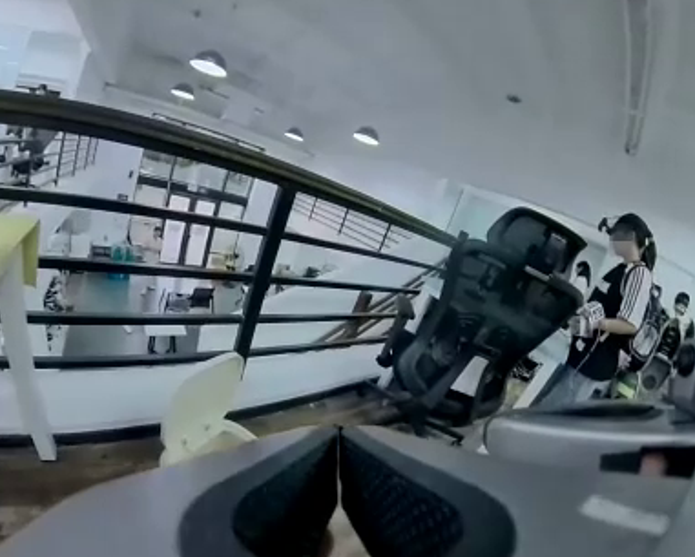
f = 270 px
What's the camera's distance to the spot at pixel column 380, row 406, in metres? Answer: 1.451 metres.
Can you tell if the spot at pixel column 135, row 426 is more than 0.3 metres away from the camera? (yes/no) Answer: Yes.
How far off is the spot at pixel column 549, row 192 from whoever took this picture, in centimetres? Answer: 367.4 centimetres.
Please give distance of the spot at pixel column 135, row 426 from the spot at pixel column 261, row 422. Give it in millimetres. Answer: 504 millimetres.
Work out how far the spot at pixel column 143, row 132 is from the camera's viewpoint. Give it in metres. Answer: 0.526 metres.
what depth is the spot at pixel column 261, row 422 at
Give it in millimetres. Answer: 1049 millimetres.
